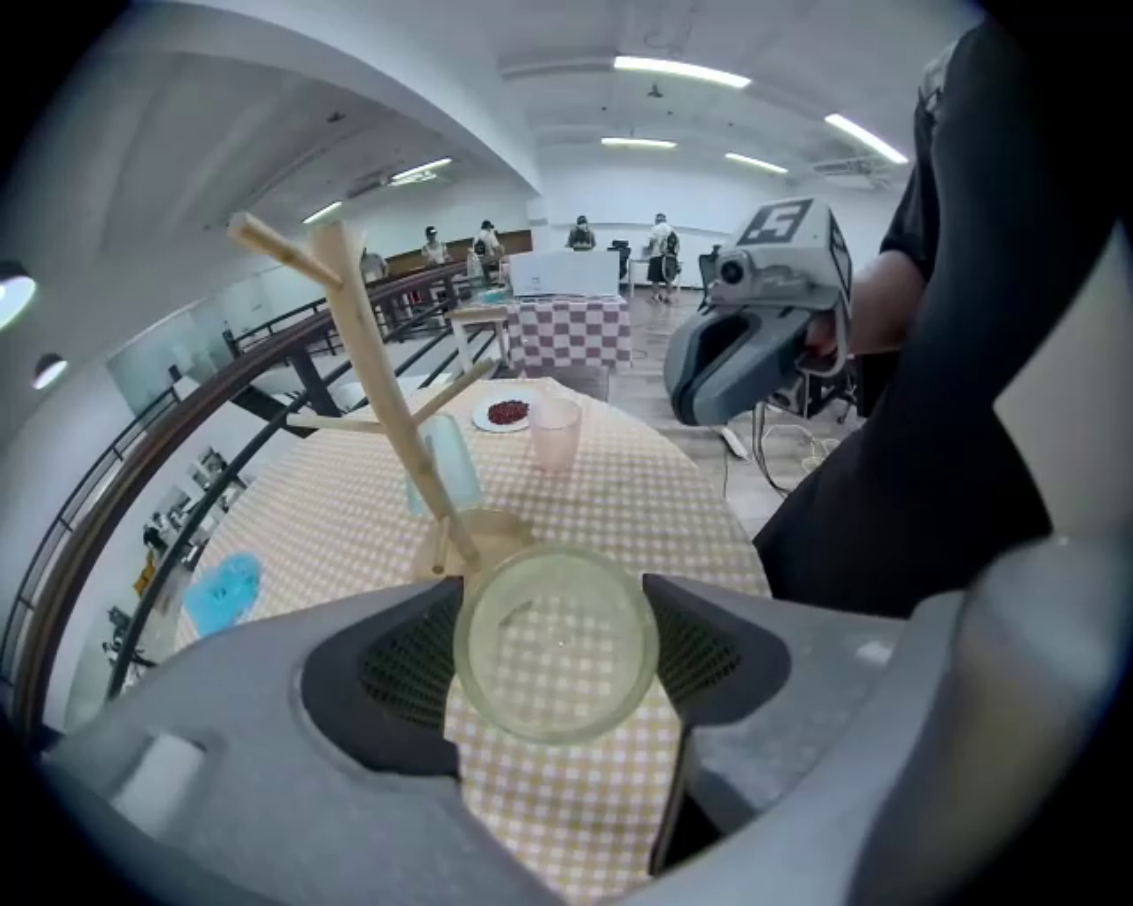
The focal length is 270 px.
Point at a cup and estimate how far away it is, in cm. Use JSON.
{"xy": [556, 453], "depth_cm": 38.6}
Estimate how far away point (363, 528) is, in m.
0.35
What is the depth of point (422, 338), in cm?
337.2
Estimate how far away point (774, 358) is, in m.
0.12
